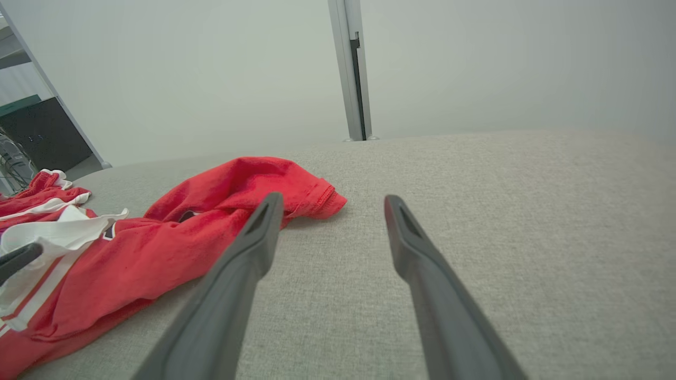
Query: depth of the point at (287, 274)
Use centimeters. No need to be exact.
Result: 21
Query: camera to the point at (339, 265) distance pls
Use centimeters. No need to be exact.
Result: 21
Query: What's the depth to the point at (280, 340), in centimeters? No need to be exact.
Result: 17
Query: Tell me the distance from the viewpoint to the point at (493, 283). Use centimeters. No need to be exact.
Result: 18
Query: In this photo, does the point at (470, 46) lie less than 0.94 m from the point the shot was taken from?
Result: yes
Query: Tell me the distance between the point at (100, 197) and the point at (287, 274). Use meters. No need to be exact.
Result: 0.40
